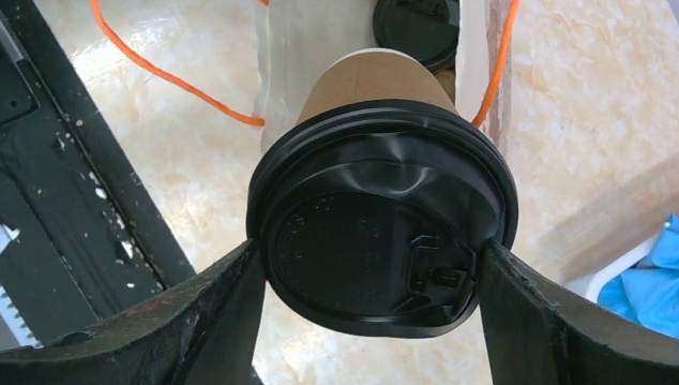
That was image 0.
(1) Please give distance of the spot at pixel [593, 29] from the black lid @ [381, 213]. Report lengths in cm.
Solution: 58.9 cm
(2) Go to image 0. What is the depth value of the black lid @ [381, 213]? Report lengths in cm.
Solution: 13.0 cm
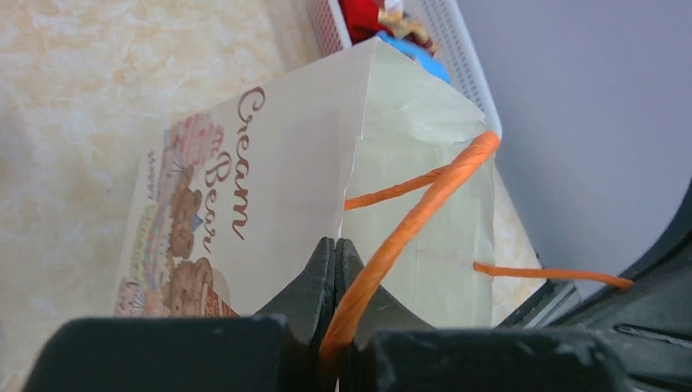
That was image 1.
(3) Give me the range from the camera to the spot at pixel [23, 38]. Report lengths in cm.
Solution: 41.8 cm
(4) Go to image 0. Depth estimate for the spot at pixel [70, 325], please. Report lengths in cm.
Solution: 46.6 cm
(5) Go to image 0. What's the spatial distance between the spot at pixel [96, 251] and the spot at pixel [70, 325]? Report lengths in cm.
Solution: 7.2 cm
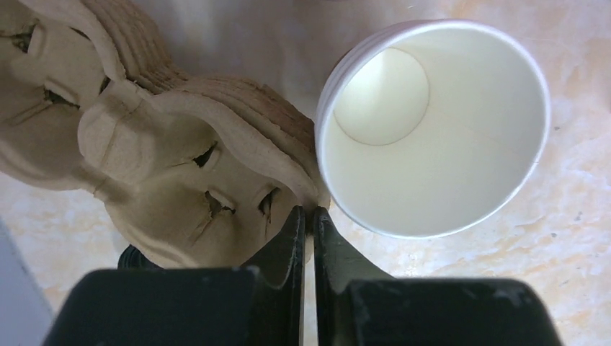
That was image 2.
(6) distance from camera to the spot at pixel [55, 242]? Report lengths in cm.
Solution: 26.8 cm
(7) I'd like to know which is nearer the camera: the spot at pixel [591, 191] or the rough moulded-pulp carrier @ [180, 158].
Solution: the rough moulded-pulp carrier @ [180, 158]
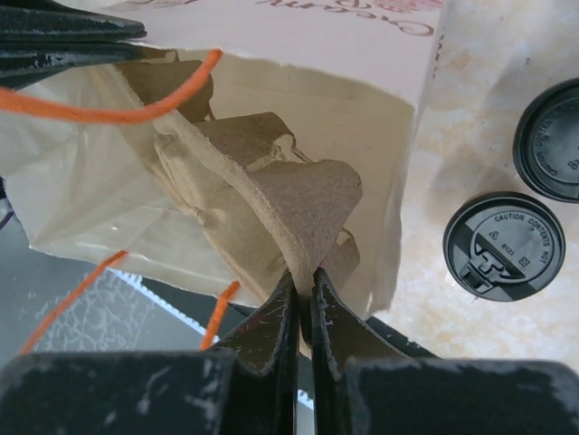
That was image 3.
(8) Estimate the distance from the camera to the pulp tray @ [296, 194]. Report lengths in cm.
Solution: 12.2 cm
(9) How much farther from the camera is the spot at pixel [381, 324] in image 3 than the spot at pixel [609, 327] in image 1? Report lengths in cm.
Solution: 27.2 cm
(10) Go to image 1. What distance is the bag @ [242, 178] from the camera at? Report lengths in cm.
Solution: 20.7 cm
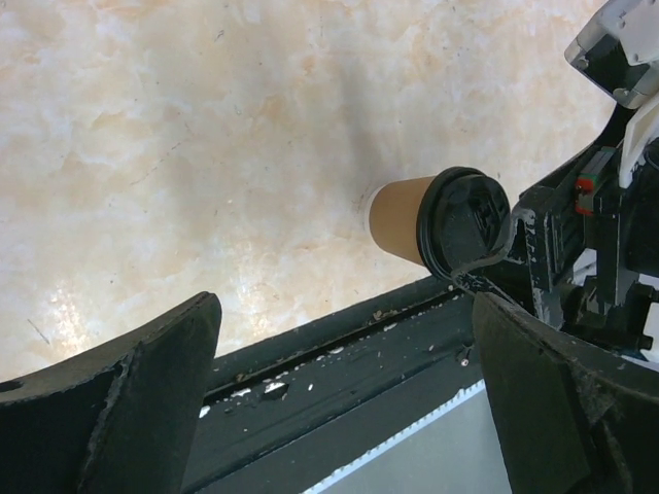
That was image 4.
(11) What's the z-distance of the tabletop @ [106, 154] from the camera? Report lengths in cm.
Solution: 28.3 cm
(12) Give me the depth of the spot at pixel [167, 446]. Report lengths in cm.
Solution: 10.9 cm
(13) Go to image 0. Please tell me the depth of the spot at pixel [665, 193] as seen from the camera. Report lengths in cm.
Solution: 58.0 cm
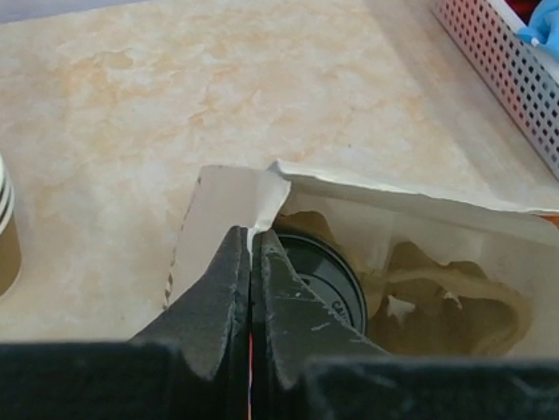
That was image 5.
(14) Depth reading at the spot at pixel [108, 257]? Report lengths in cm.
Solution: 42.9 cm
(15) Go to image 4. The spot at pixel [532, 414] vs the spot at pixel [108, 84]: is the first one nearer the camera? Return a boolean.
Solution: true
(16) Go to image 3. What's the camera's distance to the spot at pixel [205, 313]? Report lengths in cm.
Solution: 52.6 cm
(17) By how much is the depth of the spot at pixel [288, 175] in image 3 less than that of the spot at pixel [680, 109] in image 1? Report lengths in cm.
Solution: 48.4 cm
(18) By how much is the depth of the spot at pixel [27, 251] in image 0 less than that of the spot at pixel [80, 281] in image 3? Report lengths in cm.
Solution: 12.9 cm
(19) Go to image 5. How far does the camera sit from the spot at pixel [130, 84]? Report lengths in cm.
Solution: 52.6 cm
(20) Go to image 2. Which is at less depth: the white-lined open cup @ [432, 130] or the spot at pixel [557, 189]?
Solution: the white-lined open cup @ [432, 130]
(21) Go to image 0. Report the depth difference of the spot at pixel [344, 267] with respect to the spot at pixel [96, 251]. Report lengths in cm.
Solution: -33.5 cm
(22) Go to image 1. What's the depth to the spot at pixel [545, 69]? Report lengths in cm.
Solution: 74.1 cm
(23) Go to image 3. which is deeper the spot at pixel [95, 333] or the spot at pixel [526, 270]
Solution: the spot at pixel [95, 333]
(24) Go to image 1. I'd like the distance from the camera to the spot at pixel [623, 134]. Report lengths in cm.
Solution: 68.1 cm
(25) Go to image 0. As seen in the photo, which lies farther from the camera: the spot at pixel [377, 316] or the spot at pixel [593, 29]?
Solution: the spot at pixel [593, 29]
